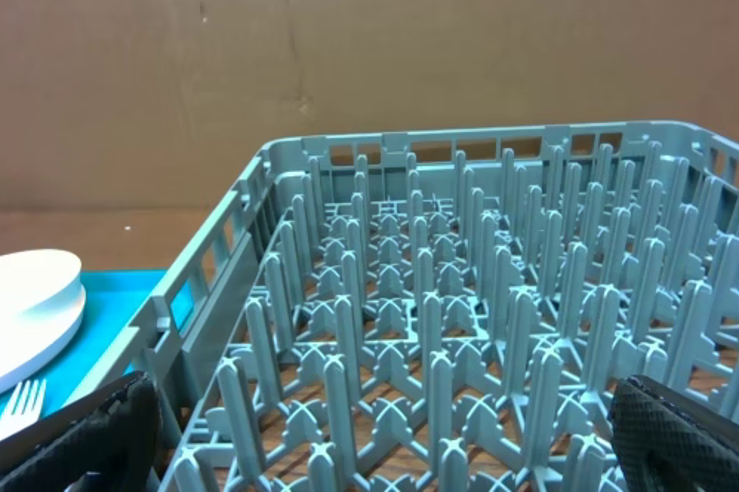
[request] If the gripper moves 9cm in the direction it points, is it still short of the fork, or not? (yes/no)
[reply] Yes
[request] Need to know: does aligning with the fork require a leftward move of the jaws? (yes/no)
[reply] Yes
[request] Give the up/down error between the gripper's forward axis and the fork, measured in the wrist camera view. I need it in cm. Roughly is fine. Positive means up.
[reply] -18
